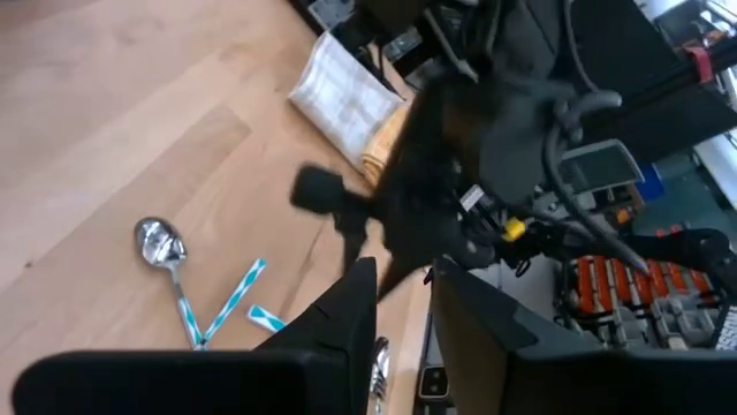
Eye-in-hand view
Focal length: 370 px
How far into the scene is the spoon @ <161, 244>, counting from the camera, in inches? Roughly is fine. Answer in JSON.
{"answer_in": 13}
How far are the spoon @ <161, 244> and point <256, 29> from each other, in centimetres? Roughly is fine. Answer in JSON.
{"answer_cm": 36}
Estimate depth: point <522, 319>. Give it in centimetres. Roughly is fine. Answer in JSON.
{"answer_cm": 7}
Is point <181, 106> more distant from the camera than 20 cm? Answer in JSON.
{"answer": true}
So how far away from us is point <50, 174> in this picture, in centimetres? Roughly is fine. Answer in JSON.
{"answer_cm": 29}
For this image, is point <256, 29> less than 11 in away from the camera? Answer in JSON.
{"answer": false}
